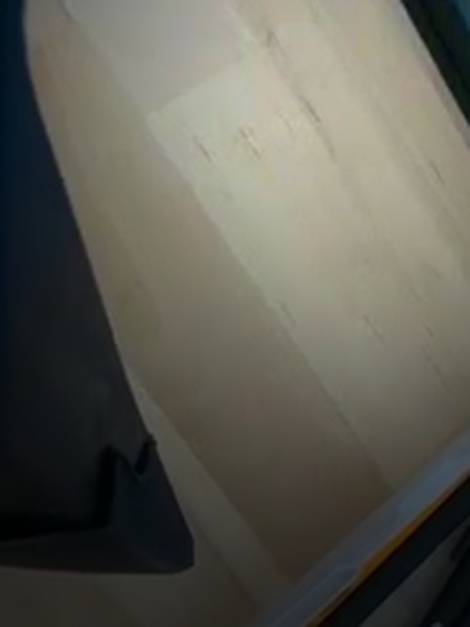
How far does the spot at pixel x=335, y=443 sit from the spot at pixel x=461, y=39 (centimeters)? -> It's about 13.7 cm.
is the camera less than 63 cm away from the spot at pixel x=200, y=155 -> Yes
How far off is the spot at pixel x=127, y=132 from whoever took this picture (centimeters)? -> It's roughly 24.5 cm from the lens.
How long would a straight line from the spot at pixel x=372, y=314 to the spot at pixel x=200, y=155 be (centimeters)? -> Estimated: 7.2 cm.
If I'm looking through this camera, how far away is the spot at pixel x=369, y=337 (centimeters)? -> Somewhere near 26.9 cm.
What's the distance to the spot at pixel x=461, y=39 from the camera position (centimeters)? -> I'd say 28.6 cm.
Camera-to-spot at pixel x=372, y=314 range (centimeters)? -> About 27.1 cm.
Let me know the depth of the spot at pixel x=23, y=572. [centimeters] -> The spot at pixel x=23, y=572 sits about 21.3 cm away.
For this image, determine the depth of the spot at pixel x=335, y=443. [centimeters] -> The spot at pixel x=335, y=443 sits about 26.0 cm away.
